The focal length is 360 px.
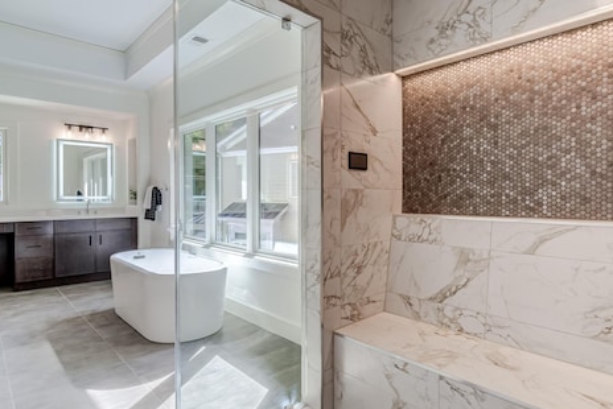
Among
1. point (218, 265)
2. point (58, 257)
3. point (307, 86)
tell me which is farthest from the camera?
point (58, 257)

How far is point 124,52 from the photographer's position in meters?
5.16

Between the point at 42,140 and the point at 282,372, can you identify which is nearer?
the point at 282,372

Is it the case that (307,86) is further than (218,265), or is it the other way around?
(218,265)

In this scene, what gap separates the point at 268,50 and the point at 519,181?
81.6 inches

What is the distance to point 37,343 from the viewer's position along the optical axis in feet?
11.3

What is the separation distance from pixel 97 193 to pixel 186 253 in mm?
4066

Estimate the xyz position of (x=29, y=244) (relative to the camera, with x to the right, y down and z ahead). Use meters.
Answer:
(-3.66, 0.53, 5.22)

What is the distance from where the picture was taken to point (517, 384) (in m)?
1.49

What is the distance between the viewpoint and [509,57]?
1998mm

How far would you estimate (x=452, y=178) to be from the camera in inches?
89.0

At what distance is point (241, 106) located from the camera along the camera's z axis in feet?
11.1

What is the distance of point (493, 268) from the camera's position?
1946 mm

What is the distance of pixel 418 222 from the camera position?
7.65 feet

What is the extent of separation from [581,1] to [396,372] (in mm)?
2015

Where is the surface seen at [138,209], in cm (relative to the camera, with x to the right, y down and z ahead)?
(-259, 6, 592)

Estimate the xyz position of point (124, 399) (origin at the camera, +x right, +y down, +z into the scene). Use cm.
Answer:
(-115, 125, 248)

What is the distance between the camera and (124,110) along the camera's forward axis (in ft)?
18.8

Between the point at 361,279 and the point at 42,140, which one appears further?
the point at 42,140

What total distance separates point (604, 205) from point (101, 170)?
655 cm

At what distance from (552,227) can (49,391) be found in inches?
130

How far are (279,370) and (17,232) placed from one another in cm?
448

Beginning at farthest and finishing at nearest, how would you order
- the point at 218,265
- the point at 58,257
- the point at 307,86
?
the point at 58,257, the point at 218,265, the point at 307,86
